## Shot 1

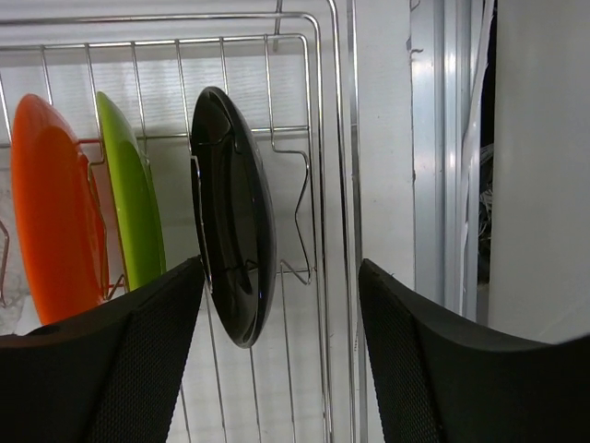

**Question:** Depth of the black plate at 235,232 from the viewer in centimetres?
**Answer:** 19.1 centimetres.

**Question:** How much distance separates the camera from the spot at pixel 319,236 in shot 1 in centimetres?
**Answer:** 30.6 centimetres.

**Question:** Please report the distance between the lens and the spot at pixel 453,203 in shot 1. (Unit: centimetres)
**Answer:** 34.0 centimetres.

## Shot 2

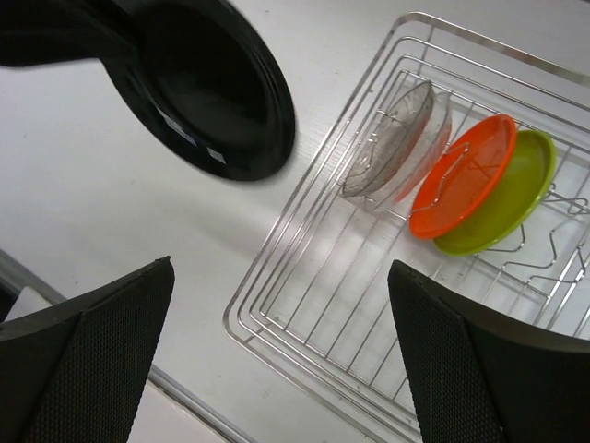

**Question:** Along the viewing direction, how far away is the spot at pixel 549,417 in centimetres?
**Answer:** 5.9 centimetres.

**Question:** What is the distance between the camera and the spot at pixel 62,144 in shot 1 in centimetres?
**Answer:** 17.9 centimetres.

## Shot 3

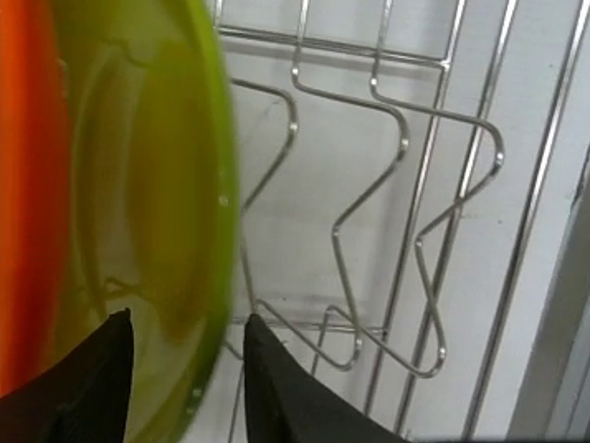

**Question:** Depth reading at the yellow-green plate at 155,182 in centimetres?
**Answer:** 15.8 centimetres.

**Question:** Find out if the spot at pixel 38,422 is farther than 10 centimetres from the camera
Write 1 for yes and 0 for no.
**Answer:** 0

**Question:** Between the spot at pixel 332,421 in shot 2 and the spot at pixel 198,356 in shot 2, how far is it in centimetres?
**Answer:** 19.6 centimetres.

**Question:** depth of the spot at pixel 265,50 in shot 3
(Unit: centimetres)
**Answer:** 25.7 centimetres.

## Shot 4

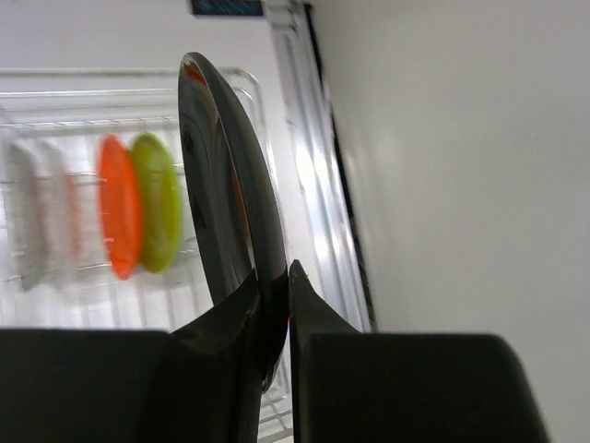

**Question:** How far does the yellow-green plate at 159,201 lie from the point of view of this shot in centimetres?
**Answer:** 35.6 centimetres.

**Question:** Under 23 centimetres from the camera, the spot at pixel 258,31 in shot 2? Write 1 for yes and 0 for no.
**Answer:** 0

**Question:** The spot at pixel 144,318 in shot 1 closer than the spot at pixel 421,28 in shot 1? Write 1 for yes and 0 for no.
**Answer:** 1

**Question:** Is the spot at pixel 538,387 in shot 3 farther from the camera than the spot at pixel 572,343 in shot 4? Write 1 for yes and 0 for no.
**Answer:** 1

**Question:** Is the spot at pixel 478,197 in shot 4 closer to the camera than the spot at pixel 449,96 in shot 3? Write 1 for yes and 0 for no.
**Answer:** 0

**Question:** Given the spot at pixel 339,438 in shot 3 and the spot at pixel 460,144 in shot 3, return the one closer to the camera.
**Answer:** The spot at pixel 339,438 in shot 3.

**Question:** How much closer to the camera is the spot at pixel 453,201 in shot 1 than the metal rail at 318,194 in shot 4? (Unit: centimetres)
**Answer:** 22.3 centimetres.

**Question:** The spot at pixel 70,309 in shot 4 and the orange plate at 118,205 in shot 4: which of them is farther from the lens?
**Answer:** The spot at pixel 70,309 in shot 4.

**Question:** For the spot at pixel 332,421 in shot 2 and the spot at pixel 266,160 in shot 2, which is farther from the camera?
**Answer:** The spot at pixel 332,421 in shot 2.

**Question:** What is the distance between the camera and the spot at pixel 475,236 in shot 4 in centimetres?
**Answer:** 36.6 centimetres.

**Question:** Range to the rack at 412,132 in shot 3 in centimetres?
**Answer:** 28.1 centimetres.

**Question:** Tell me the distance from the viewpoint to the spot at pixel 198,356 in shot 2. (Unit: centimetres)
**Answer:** 49.4 centimetres.

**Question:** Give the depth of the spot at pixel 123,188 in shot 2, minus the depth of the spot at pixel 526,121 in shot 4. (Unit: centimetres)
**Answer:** 25.4 centimetres.

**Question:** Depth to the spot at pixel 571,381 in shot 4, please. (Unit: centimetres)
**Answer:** 29.6 centimetres.

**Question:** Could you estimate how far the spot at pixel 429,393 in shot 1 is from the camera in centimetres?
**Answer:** 7.0 centimetres.

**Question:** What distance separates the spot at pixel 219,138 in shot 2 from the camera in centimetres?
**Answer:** 27.1 centimetres.

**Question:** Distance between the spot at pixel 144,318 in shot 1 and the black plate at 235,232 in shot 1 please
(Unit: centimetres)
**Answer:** 10.2 centimetres.

